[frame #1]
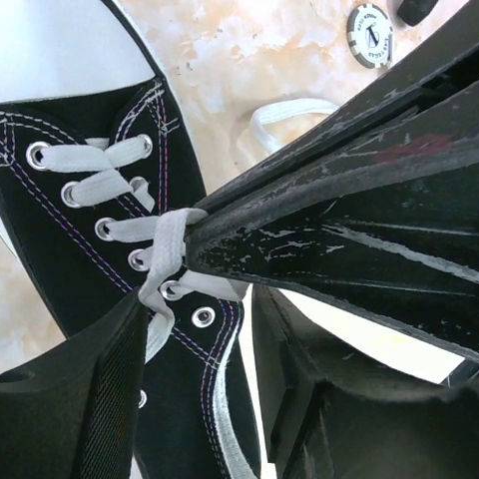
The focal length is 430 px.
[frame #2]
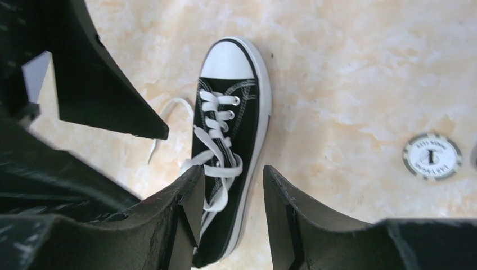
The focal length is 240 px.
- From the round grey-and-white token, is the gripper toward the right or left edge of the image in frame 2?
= left
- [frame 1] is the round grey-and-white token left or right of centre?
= right
